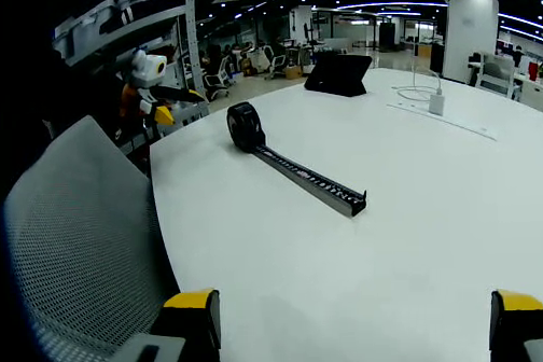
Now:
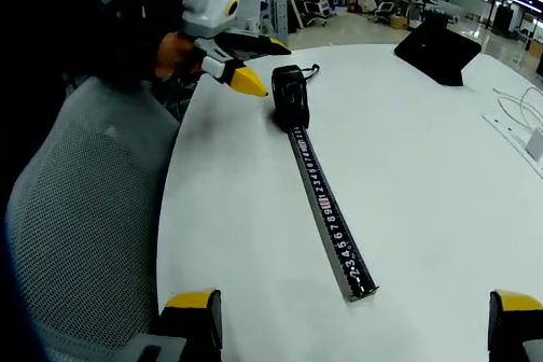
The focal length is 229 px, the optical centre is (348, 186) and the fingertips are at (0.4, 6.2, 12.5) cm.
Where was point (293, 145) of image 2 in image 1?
[261, 157]
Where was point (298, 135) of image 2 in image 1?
[262, 149]
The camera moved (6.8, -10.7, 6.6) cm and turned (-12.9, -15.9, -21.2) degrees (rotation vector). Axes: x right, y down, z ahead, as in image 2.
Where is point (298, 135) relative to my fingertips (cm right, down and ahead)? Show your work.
Same point in image 1: (262, 149)
Lens distortion: small
Without the rotation = (262, 149) rotated by (12.9, 15.9, 21.2) degrees = (353, 79)
Disparity in y = 79 - 135 = -56 px
Pixels from centre = 79 - 186 = -107 px
Depth = (focal length · move down - pixels from centre · move ahead) / disparity = (229 · (-10.7) - (-107) · 6.6) / (-56) = (-2450.3 - (-706.2)) / (-56) = -1744.1 / (-56) = 31.1 cm
Right of the camera ≈ -6.9 cm
Down from the camera ≈ -7.2 cm
Offset = (right, down, depth) - fingertips = (-6.9, -7.2, 31.1) - (0.4, 6.2, 12.5) = (-7.3, -13.4, 18.6) cm
Between the fingers? no
